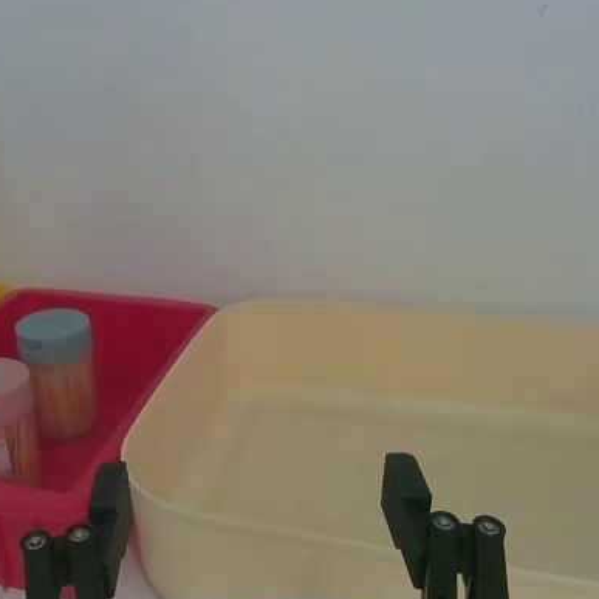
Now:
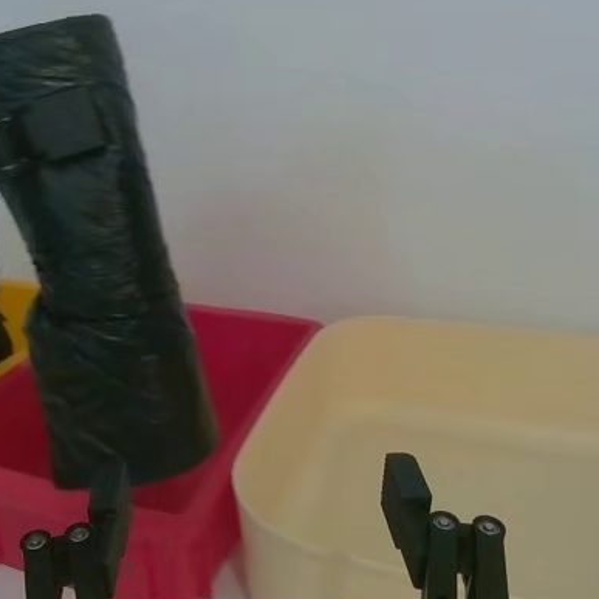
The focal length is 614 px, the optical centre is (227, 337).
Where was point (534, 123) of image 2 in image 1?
[407, 118]
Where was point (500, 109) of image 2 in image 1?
[376, 104]
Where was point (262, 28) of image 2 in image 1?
[152, 20]
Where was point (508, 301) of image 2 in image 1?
[390, 284]
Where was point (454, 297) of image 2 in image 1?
[341, 282]
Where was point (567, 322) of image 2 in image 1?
[442, 303]
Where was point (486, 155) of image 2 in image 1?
[366, 147]
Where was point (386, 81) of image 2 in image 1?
[271, 75]
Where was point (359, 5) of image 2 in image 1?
[244, 1]
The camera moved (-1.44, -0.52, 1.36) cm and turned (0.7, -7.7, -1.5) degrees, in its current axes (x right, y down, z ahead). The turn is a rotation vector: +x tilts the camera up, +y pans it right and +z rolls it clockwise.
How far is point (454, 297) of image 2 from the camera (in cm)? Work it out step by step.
Match in image 1: (341, 282)
Lens distortion: small
With the camera's turn undone = (341, 282) rotated by (-0.7, 7.7, 1.5) degrees = (430, 292)
Parallax in x = 430 − 454 = -24 px
Pixels from centre = 430 − 227 = 203 px
Depth = (focal length × move right − pixels from centre × move ahead) / parallax = (614 × (-1.44) − 203 × 1.36) / (-24) = (-884.16 − 276.08) / (-24) = -1160.24 / (-24) = 48.3 cm
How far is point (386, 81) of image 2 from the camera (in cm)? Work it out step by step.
Match in image 1: (271, 75)
Lens distortion: small
With the camera's turn undone = (271, 75) rotated by (-0.7, 7.7, 1.5) degrees = (362, 81)
Parallax in x = 362 − 386 = -24 px
Pixels from centre = 362 − 227 = 135 px
Depth = (focal length × move right − pixels from centre × move ahead) / parallax = (614 × (-1.44) − 135 × 1.36) / (-24) = (-884.16 − 183.6) / (-24) = -1067.76 / (-24) = 44.5 cm
